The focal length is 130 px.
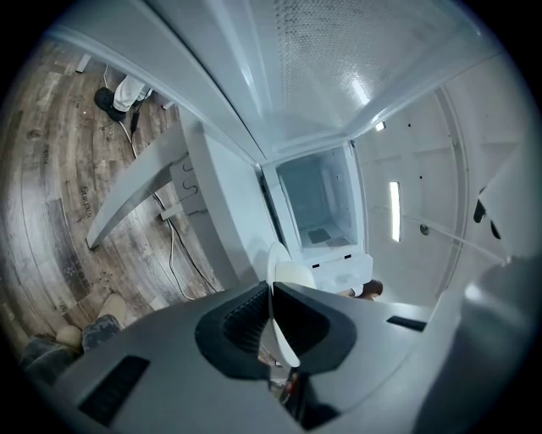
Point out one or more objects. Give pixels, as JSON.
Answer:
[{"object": "round white plate", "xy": [287, 352]}]

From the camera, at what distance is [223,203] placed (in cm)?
11.0

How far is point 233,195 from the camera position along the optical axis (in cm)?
12.8

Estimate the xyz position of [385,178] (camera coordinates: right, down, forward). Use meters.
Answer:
(3.129, -1.070, 2.662)

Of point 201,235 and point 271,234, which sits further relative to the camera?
point 271,234

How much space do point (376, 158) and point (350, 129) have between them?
13.665ft

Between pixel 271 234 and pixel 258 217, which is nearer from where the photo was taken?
pixel 258 217

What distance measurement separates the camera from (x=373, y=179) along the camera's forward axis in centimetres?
317.4

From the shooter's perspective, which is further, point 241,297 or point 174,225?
point 174,225

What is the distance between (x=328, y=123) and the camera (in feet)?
0.512

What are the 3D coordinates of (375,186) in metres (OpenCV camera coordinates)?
(3.178, -0.936, 3.136)

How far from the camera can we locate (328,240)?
1.338 ft

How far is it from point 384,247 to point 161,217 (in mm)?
4608

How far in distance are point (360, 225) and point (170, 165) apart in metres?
0.422

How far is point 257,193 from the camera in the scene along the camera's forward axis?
0.263 metres

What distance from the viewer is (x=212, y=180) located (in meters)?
0.105

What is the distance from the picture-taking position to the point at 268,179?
0.296m

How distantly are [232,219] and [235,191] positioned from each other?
0.132ft
